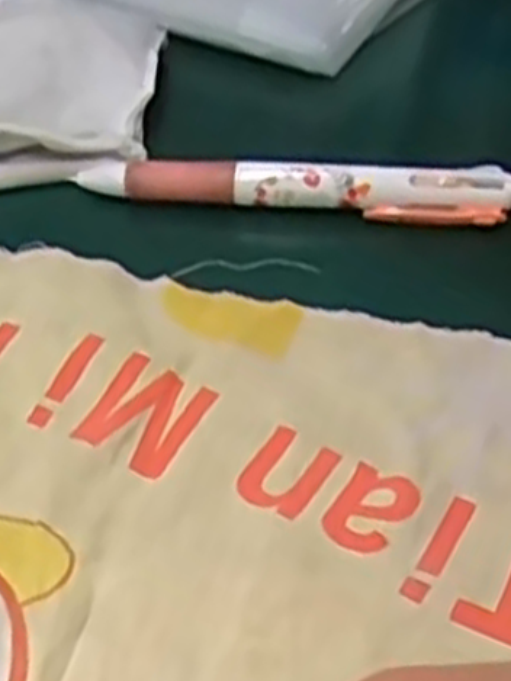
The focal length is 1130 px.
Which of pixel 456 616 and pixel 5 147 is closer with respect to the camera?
pixel 456 616

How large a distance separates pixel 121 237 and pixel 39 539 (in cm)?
11.4

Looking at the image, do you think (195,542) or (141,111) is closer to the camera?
(195,542)

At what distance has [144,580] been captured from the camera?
261mm

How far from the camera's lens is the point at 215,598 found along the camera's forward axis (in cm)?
25.7

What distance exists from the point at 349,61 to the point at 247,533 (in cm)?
21.1

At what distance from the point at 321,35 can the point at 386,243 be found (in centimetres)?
10.1

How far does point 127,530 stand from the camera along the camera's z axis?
0.271m

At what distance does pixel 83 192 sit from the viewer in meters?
0.367

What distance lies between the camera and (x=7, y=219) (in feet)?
1.173

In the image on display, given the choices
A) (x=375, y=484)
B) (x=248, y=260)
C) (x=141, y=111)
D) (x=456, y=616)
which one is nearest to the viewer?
(x=456, y=616)

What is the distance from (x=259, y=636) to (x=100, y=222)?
0.156m

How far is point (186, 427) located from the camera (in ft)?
0.970

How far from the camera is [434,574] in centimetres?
26.1

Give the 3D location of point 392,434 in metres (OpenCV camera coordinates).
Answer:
(0.035, 0.025, 0.292)

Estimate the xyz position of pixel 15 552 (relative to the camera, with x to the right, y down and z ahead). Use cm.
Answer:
(-5.8, 5.1, 26.7)

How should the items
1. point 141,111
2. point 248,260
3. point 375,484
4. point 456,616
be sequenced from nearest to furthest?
point 456,616 → point 375,484 → point 248,260 → point 141,111

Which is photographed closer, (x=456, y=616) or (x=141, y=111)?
(x=456, y=616)

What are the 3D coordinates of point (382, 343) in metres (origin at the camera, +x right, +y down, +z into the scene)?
(0.036, 0.001, 0.319)

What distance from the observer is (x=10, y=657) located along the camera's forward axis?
0.246m

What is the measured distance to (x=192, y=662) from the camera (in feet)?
0.807

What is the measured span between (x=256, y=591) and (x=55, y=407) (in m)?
0.080

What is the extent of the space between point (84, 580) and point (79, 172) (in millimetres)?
157
